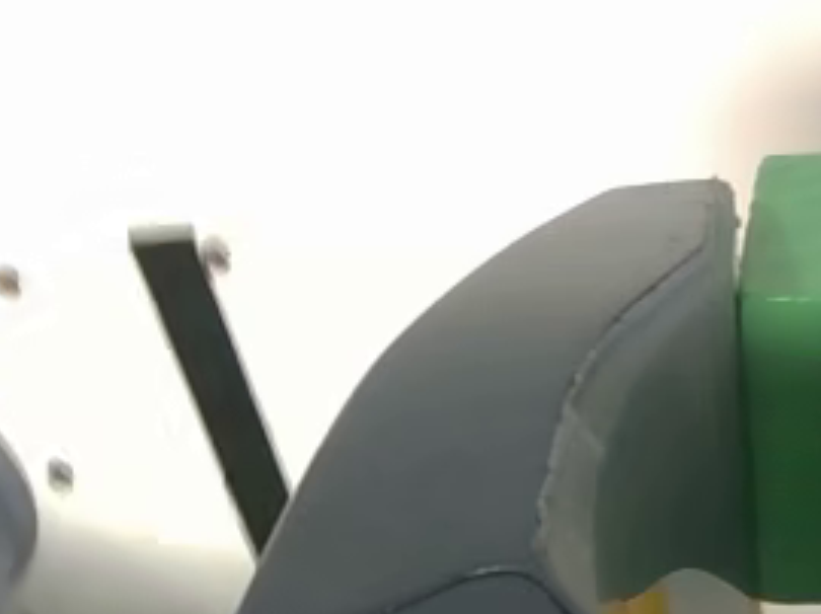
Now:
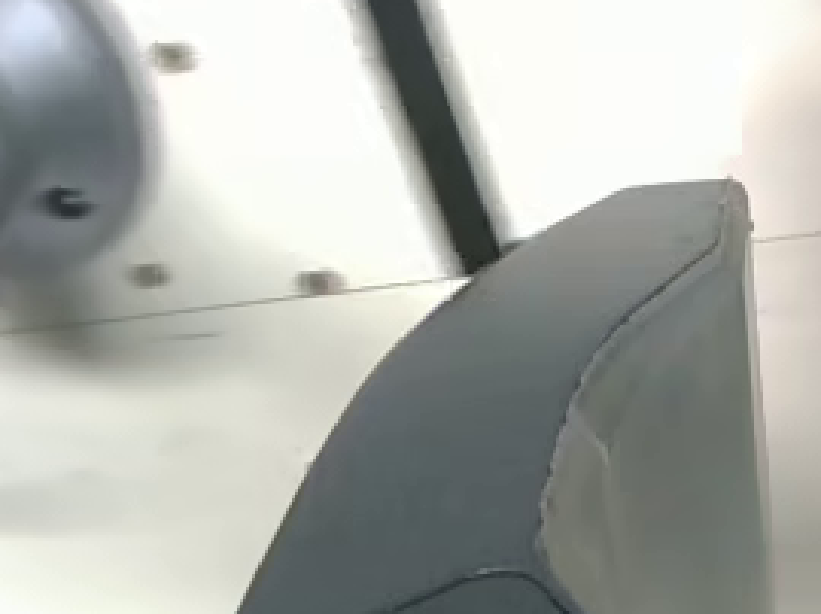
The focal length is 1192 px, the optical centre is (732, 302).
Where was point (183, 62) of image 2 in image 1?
[65, 480]
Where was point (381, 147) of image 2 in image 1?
[232, 548]
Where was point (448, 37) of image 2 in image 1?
[289, 478]
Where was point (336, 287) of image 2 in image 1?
out of view
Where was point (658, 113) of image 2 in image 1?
hidden
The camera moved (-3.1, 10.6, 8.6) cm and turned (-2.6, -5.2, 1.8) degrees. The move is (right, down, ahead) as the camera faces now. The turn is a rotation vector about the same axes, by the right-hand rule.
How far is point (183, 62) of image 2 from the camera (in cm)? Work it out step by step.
Match in image 1: (65, 480)
Lens distortion: small
Corrected for the turn = (65, 480) rotated by (2.6, 5.2, -1.8) degrees = (209, 437)
Disparity in y = 437 - 62 = 375 px
Pixels from centre = 437 - 302 = 135 px
Depth = (focal length * move down - pixels from centre * move ahead) / disparity = (1192 * 10.6 - 135 * 8.6) / 375 = (12635.2 - 1161) / 375 = 11474.2 / 375 = 30.6 cm
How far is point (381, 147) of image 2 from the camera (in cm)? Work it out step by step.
Match in image 1: (232, 548)
Lens distortion: small
Corrected for the turn = (232, 548) rotated by (2.6, 5.2, -1.8) degrees = (365, 498)
Disparity in y = 498 - 147 = 351 px
Pixels from centre = 498 - 302 = 196 px
Depth = (focal length * move down - pixels from centre * move ahead) / disparity = (1192 * 10.6 - 196 * 8.6) / 351 = (12635.2 - 1685.6) / 351 = 10949.6 / 351 = 31.2 cm
